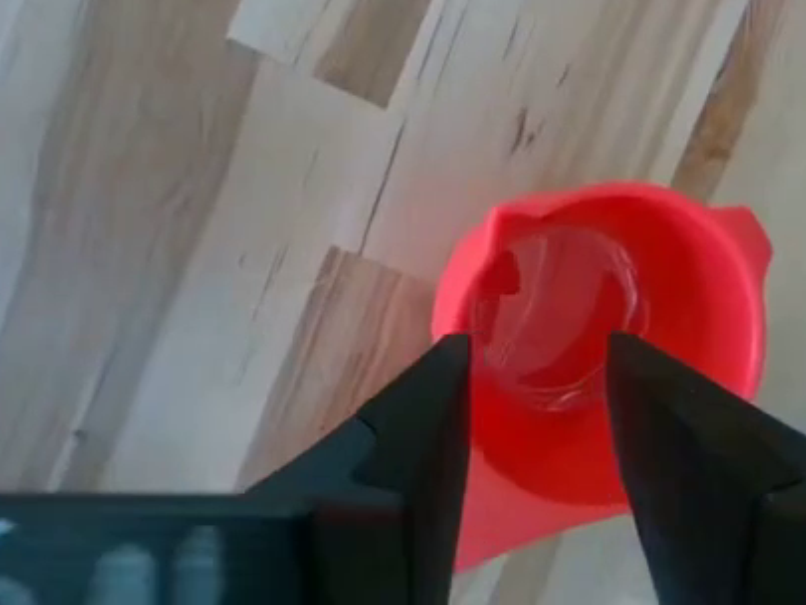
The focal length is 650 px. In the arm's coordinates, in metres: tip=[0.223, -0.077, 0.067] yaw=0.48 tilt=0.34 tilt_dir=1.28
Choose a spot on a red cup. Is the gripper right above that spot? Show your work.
Red cup: at (588, 263)
Spot straight below the gripper: (455, 289)
Offset right in the image: about 0.030 m
Offset up in the image: about 0.010 m
Image right, in the arm's axes = (cos(yaw), sin(yaw)) = (cos(0.48), sin(0.48)) = (0.887, 0.462)
Image up, in the arm's axes = (-sin(yaw), cos(yaw)) = (-0.462, 0.887)
Move = offset right * image right + offset up * image up = 0.030 * (0.887, 0.462) + 0.010 * (-0.462, 0.887) = (0.022, 0.023) m
New position = tip + move = (0.223, -0.077) + (0.022, 0.023) = (0.245, -0.054) m
Distance to move = sqrt(0.022^2 + 0.023^2) = 0.032 m
Lined up (within 0.02 m)? 0.032 >= 0.02, so no
